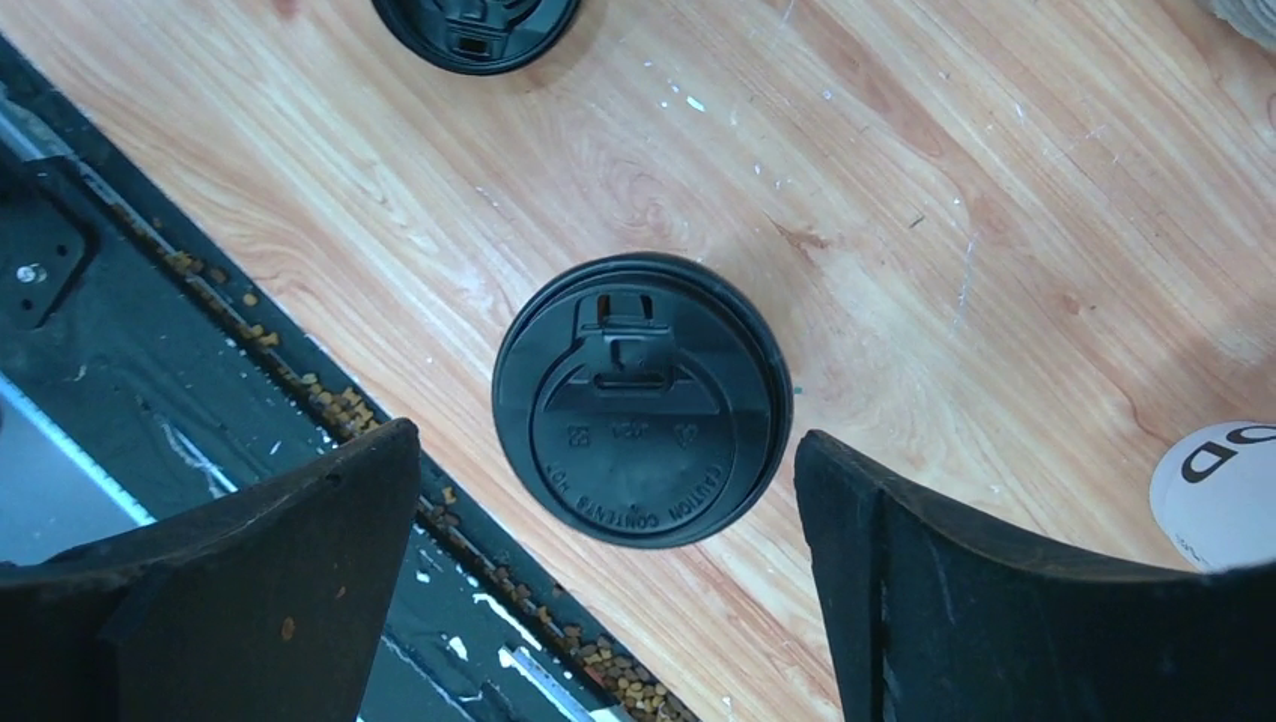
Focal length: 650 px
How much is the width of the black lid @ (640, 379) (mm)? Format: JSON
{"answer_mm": 85}

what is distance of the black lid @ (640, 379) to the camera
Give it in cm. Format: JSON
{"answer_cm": 17.7}

